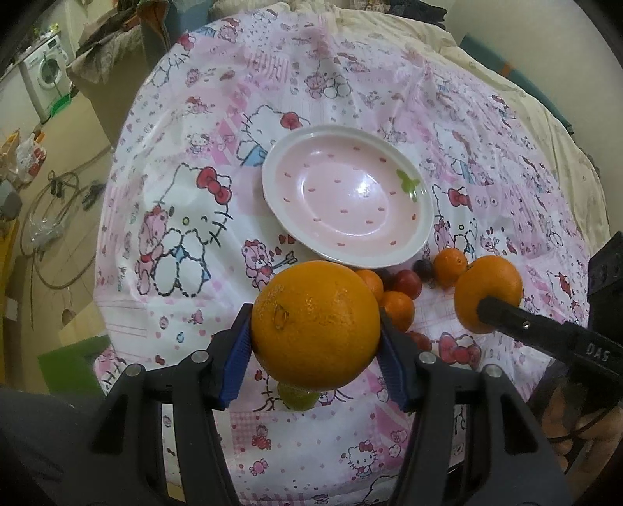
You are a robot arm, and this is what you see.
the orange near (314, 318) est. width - 5.5 cm
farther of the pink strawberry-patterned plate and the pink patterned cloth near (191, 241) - The pink strawberry-patterned plate
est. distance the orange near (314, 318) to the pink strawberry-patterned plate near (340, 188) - 21.6 cm
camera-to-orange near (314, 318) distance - 8.6 cm
